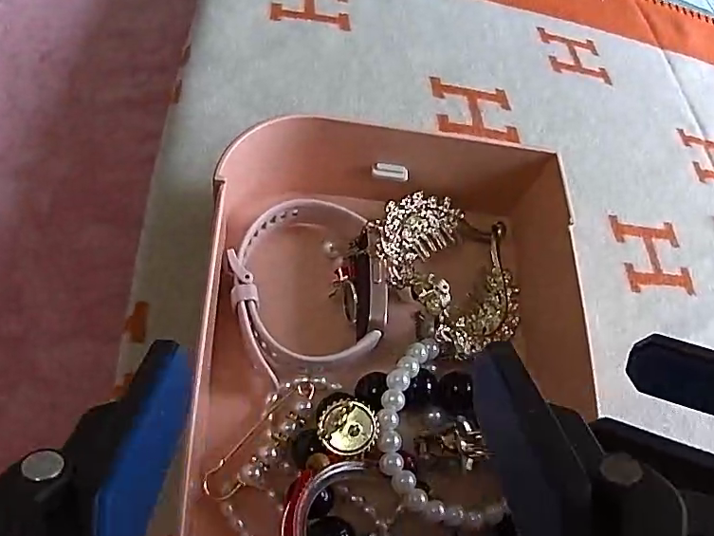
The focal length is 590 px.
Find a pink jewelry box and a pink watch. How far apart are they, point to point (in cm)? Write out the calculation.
Pink jewelry box: at (288, 157), depth ≈ 22.1 cm
Pink watch: at (362, 276), depth ≈ 20.9 cm
Difference in the image plane ≈ 5.2 cm
Depth difference = 22.1 - 20.9 = 1.2 cm
Distance = √(difference in the image plane² + depth difference²) = √(5.2² + 1.2²) = 5.3 cm
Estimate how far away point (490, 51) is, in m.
0.33
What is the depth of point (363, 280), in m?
0.21
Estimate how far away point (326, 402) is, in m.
0.19
